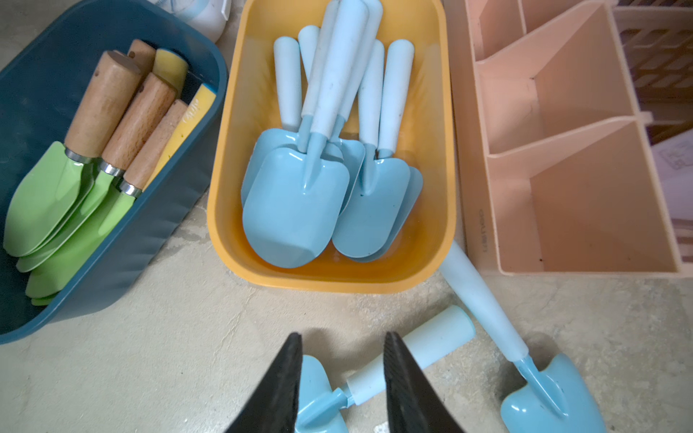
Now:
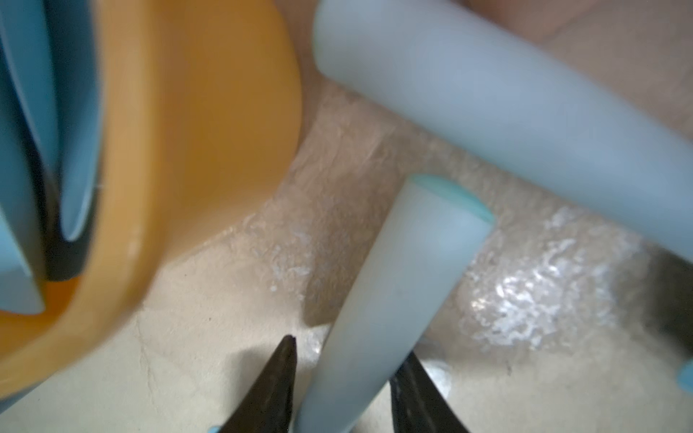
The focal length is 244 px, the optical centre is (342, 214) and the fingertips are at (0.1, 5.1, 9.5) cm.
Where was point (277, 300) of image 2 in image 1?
[351, 320]
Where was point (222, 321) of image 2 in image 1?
[311, 318]
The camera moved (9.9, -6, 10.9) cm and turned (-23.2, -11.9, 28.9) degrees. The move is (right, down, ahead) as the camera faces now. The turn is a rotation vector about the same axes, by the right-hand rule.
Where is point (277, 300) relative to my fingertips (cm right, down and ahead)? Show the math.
In image 1: (351, 320)
Lens distortion: small
Corrected for the turn = (351, 320) rotated by (23.2, 11.9, -28.9) degrees = (424, 192)
Disparity in x = 424 - 277 = 147 px
Pixels from centre = 424 - 342 = 82 px
Depth = (focal length · move right - pixels from centre · move ahead) / disparity = (244 · 9.9 - 82 · 10.9) / 147 = (2415.6 - 893.8) / 147 = 1521.8 / 147 = 10.4 cm
Right of the camera ≈ -2.8 cm
Down from the camera ≈ 3.4 cm
Offset = (right, down, depth) - fingertips = (-2.8, 3.4, 10.4) - (0.1, 5.1, 9.5) = (-2.9, -1.7, 0.9) cm
If I closed now, would that point be between the fingertips? maybe
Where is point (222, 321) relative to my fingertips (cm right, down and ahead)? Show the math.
In image 1: (311, 318)
Lens distortion: small
Corrected for the turn = (311, 318) rotated by (23.2, 11.9, -28.9) degrees = (388, 207)
Disparity in x = 388 - 222 = 166 px
Pixels from centre = 388 - 342 = 46 px
Depth = (focal length · move right - pixels from centre · move ahead) / disparity = (244 · 9.9 - 46 · 10.9) / 166 = (2415.6 - 501.4) / 166 = 1914.2 / 166 = 11.5 cm
Right of the camera ≈ -5.7 cm
Down from the camera ≈ 4.7 cm
Offset = (right, down, depth) - fingertips = (-5.7, 4.7, 11.5) - (0.1, 5.1, 9.5) = (-5.8, -0.4, 2.0) cm
If I closed now, would that point be between the fingertips? no
